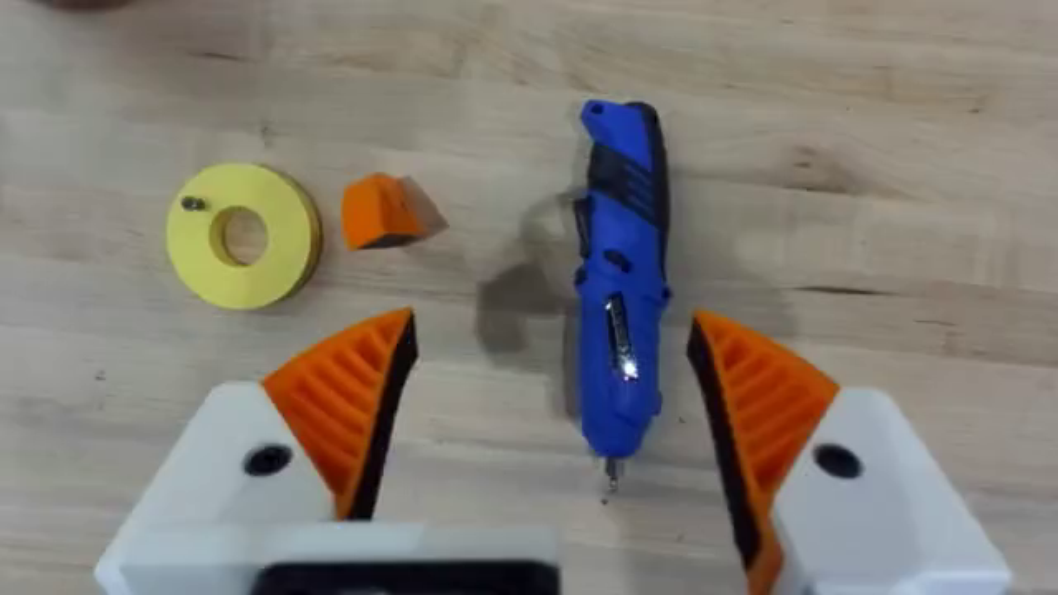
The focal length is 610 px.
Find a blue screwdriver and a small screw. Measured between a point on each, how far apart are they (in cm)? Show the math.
Blue screwdriver: pixel (620, 283), depth ~ 33.9 cm
Small screw: pixel (195, 205), depth ~ 36.4 cm
Difference in the image plane ~ 25.7 cm
Depth difference = 36.4 - 33.9 = 2.5 cm
Total distance = sqrt(difference in the image plane**2 + depth difference**2) = sqrt(25.7**2 + 2.5**2) = 25.8 cm
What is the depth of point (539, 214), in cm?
37.8
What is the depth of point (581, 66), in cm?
36.9
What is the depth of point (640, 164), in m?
0.337
